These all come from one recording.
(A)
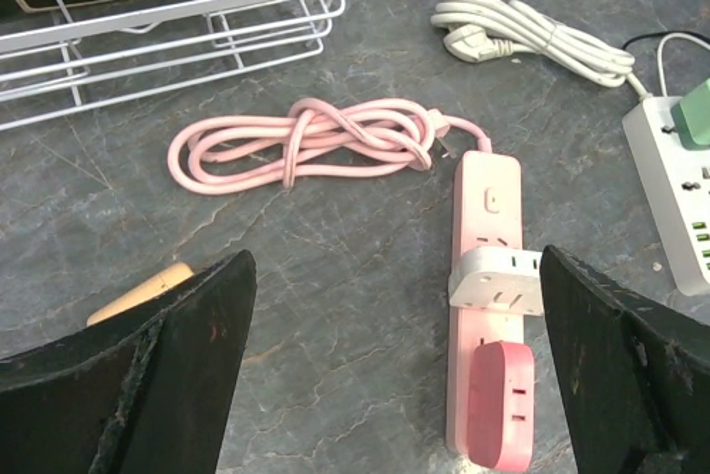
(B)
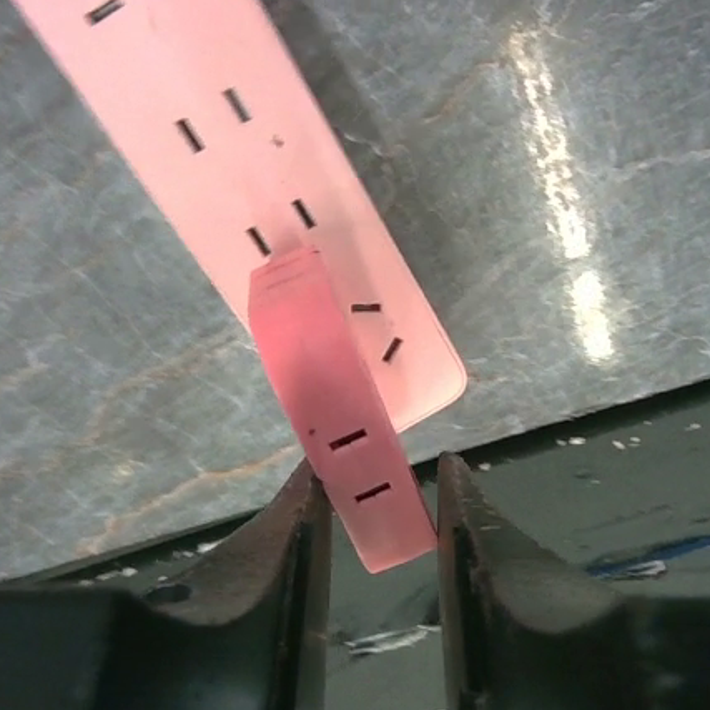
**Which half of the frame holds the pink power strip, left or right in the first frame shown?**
Right

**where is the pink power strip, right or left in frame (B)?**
Left

